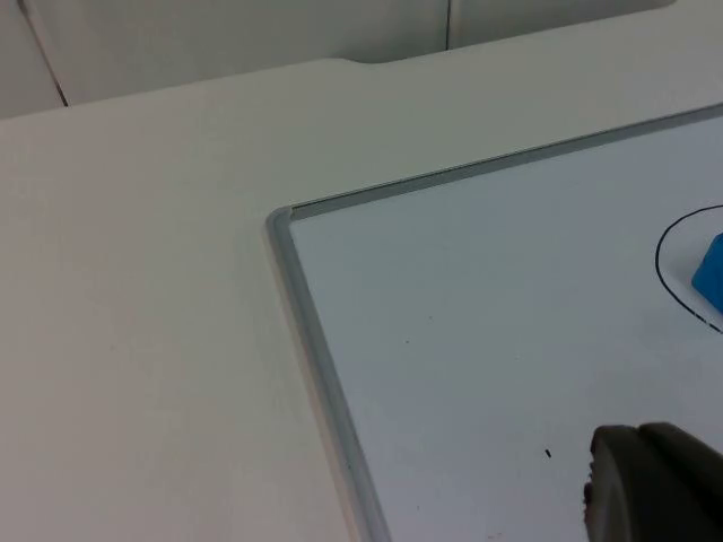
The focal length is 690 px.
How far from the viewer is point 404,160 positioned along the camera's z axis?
1.989 feet

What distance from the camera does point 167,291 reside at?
1.675 ft

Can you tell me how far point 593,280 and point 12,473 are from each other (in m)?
0.403

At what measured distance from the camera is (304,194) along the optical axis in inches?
22.79

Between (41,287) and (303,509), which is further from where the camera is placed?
(41,287)

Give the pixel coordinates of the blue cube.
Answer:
[712,272]

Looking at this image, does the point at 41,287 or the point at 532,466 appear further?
the point at 41,287

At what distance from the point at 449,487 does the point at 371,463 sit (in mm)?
48

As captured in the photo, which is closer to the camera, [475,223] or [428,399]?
[428,399]

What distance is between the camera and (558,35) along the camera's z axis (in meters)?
0.740

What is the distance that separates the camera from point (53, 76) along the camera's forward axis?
646 mm

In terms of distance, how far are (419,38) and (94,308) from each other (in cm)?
45.8

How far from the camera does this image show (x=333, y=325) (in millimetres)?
485

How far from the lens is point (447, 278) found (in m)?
0.510

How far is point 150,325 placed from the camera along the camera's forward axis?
0.490 m

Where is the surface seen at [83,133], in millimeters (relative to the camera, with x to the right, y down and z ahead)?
(-260, -138, 643)

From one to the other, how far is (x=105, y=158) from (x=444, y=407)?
1.253 feet

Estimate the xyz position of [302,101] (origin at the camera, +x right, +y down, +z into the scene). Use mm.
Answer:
(-62, -176, 671)
